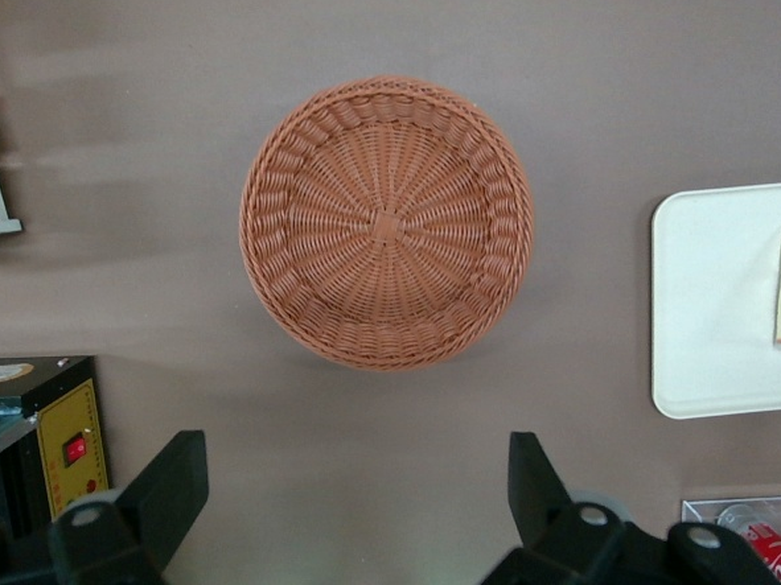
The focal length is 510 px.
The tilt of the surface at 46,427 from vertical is 4 deg.
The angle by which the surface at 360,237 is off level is 1 deg.
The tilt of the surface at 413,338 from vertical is 42 deg.
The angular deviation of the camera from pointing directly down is 12 deg.
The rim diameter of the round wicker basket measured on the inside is 27.4 centimeters.
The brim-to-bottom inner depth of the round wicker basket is 4.7 centimeters.
